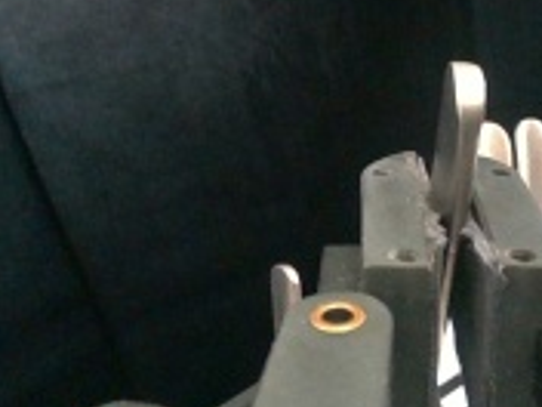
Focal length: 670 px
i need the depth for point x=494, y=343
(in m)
The camera is 0.079 meters from point x=494, y=343.

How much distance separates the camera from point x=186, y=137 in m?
About 1.097 meters from the camera.

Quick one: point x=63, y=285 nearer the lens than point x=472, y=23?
Yes

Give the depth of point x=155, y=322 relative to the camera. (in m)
1.147 meters from the camera.

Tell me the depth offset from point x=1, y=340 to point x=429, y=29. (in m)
The gap is 0.213 meters.

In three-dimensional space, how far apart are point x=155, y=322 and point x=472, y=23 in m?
roughly 0.831 meters

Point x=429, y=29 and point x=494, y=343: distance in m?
Around 1.266 meters.

